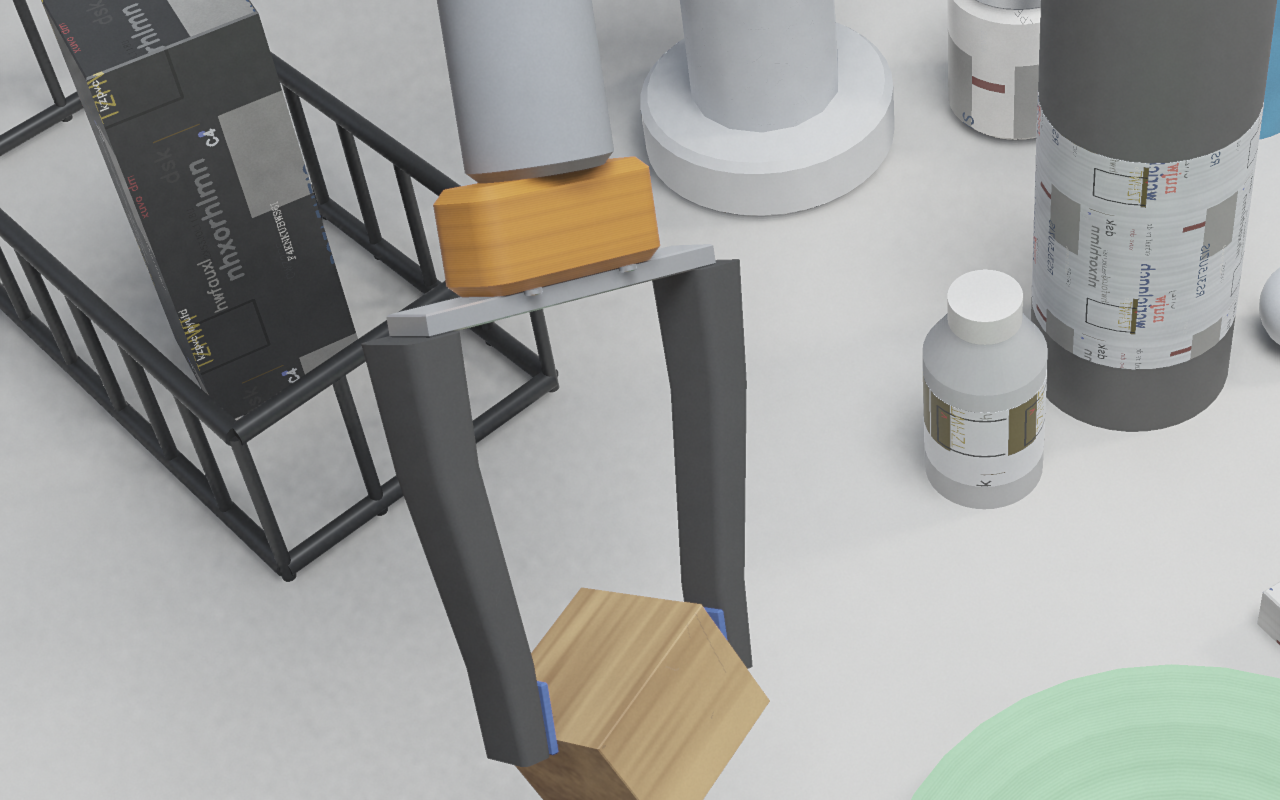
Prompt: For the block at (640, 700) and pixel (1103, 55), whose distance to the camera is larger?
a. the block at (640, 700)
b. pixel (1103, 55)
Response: b.

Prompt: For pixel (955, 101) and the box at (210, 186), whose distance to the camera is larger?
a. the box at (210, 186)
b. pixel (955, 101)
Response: b.

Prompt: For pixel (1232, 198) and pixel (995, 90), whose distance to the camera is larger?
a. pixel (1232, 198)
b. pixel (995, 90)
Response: b.

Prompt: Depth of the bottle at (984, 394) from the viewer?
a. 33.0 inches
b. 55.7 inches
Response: a.

